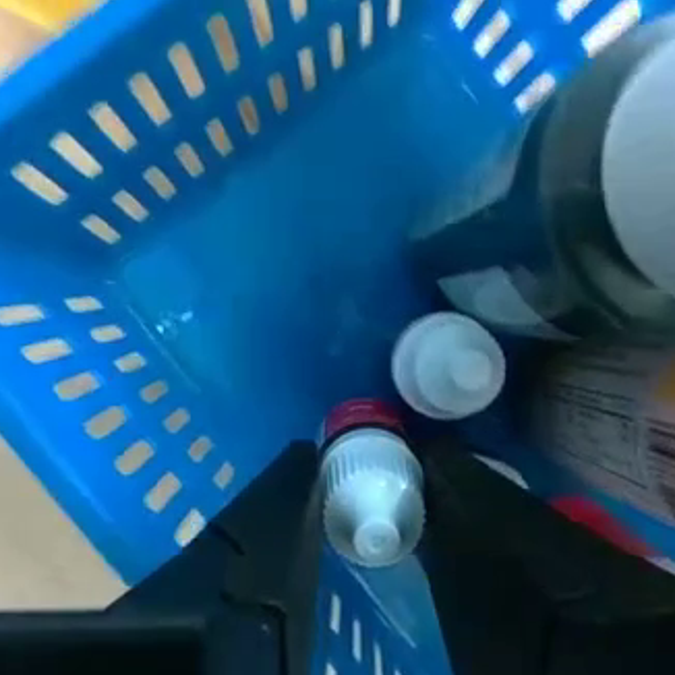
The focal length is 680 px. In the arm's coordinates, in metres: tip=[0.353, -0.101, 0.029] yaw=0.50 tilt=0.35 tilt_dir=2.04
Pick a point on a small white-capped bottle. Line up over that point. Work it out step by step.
Small white-capped bottle: at (373, 495)
Going straight down, the gripper lands at: (382, 477)
Error right in the picture ≈ -0.003 m
Error up in the picture ≈ 0.001 m
Picture right, in the arm's axes = (cos(yaw), sin(yaw)) = (cos(0.50), sin(0.50)) = (0.878, 0.479)
Picture up, in the arm's axes = (-sin(yaw), cos(yaw)) = (-0.479, 0.878)
Move = error right × picture right + error up × picture up = -0.003 × (0.878, 0.479) + 0.001 × (-0.479, 0.878) = (-0.003, -0.001) m
New position = tip + move = (0.353, -0.101) + (-0.003, -0.001) = (0.350, -0.102) m
Distance to move = √((-0.003)² + (-0.001)²) = 0.003 m
Already lined up (within 0.02 m)? 0.003 < 0.02, so yes
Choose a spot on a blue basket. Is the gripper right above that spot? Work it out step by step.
Blue basket: at (75, 321)
Going straight down, the gripper lands at: (382, 477)
Error right in the picture ≈ -0.053 m
Error up in the picture ≈ 0.024 m
Picture right, in the arm's axes = (cos(yaw), sin(yaw)) = (cos(0.50), sin(0.50)) = (0.878, 0.479)
Picture up, in the arm's axes = (-sin(yaw), cos(yaw)) = (-0.479, 0.878)
Move = error right × picture right + error up × picture up = -0.053 × (0.878, 0.479) + 0.024 × (-0.479, 0.878) = (-0.058, -0.004) m
New position = tip + move = (0.353, -0.101) + (-0.058, -0.004) = (0.295, -0.105) m
Distance to move = √((-0.058)² + (-0.004)²) = 0.058 m
Lined up (within 0.02 m)? 0.058 ≥ 0.02, so no
